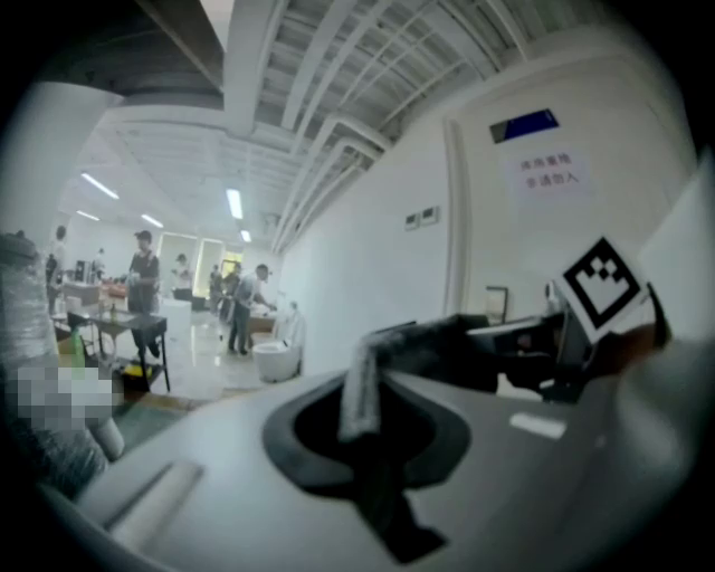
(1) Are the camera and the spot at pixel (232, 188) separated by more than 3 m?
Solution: no
